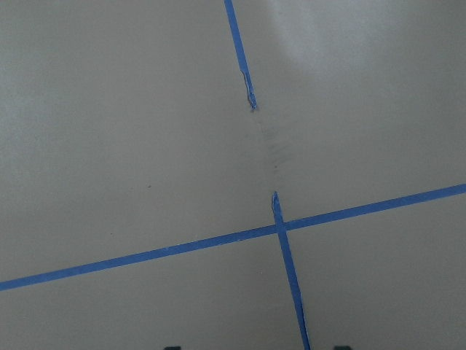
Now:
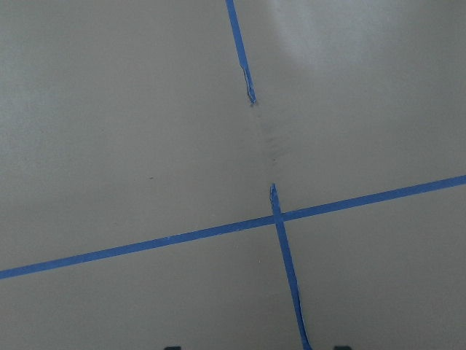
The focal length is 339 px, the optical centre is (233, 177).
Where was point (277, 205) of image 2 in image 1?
[279, 214]
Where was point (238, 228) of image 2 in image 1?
[239, 238]
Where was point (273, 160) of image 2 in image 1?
[275, 168]
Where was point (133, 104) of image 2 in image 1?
[130, 110]
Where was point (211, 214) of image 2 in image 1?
[211, 224]
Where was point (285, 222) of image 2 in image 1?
[287, 232]
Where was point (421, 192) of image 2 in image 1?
[428, 200]
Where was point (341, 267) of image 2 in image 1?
[346, 278]
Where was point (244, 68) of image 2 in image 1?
[244, 73]
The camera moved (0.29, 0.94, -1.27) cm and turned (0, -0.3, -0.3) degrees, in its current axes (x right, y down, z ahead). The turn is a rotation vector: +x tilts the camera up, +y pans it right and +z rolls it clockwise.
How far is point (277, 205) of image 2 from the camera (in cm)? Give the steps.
Match in image 1: (279, 214)
Lens distortion: small
With the camera's turn undone = (279, 214) rotated by (0, 0.3, 0.3) degrees = (281, 214)
Disparity in y = 214 - 205 = 9 px, too small to triangulate
Depth ≈ 40.7 cm
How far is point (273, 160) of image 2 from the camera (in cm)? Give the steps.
Match in image 1: (275, 168)
Lens distortion: small
With the camera's turn undone = (275, 168) rotated by (0, 0.3, 0.3) degrees = (277, 168)
Disparity in y = 168 - 160 = 8 px, too small to triangulate
Depth ≈ 41.8 cm
